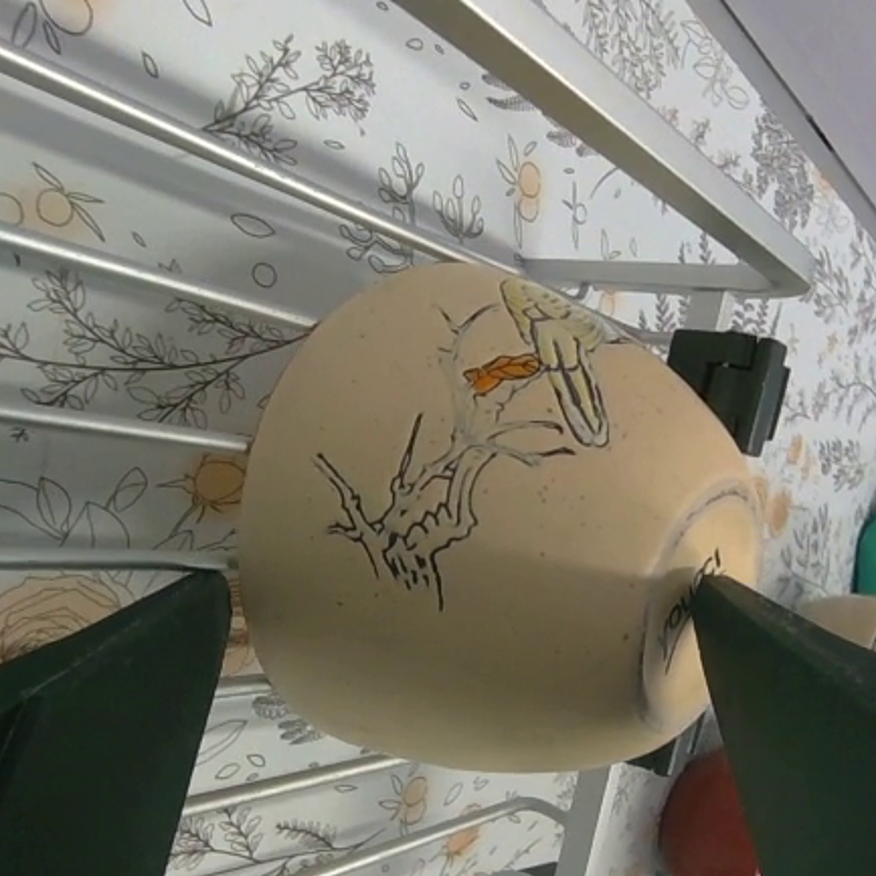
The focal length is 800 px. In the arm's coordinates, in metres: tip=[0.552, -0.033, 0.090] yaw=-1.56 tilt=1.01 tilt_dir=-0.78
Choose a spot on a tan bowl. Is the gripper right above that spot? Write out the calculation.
Tan bowl: at (492, 496)
Spot straight below the gripper: (458, 588)
Error right in the picture ≈ -0.008 m (measured in the arm's xy plane; from this camera angle, the point appears right of the landing spot)
Error up in the picture ≈ 0.022 m
Picture right, in the arm's axes = (cos(yaw), sin(yaw)) = (cos(-1.56), sin(-1.56)) = (0.011, -1.000)
Picture up, in the arm's axes = (-sin(yaw), cos(yaw)) = (1.000, 0.011)
Move = error right * picture right + error up * picture up = -0.008 * (0.011, -1.000) + 0.022 * (1.000, 0.011) = (0.022, 0.008) m
Goal = tip + move = (0.552, -0.033) + (0.022, 0.008) = (0.574, -0.025) m
Length of the move = sqrt(0.022^2 + 0.008^2) = 0.023 m
Lined up (within 0.02 m)? 0.023 >= 0.02, so no
